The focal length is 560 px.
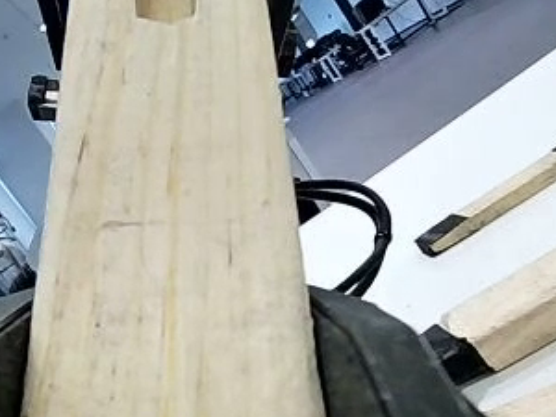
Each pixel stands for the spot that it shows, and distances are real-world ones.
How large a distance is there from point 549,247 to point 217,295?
0.31 meters

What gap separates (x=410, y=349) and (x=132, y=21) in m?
0.08

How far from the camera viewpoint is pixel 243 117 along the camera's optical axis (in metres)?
0.10

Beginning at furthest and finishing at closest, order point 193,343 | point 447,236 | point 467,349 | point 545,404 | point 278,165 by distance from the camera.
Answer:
point 447,236 > point 467,349 > point 545,404 > point 278,165 > point 193,343

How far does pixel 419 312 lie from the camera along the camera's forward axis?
0.36 meters

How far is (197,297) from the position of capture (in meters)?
0.08

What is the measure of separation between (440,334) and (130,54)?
226mm

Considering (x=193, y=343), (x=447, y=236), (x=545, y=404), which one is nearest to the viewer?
(x=193, y=343)

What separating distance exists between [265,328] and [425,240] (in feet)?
1.19

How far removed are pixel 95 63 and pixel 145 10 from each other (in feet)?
0.07

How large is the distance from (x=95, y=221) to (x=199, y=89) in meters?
0.03

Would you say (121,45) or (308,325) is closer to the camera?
(308,325)

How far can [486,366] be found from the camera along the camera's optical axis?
26.6 centimetres

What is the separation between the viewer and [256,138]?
0.328 ft

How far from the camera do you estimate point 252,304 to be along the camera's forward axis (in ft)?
0.26

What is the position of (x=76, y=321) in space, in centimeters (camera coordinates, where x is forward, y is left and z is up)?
(7.4, 2.8, -1.6)

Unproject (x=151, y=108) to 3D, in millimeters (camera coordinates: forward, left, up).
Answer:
(101, 23, 18)

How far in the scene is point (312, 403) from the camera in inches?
2.84

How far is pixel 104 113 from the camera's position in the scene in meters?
0.10

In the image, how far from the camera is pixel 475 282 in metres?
0.35

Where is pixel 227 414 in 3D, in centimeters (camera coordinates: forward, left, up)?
(6.9, 0.6, -2.6)

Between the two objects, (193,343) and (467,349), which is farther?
(467,349)

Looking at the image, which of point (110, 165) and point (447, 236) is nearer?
point (110, 165)
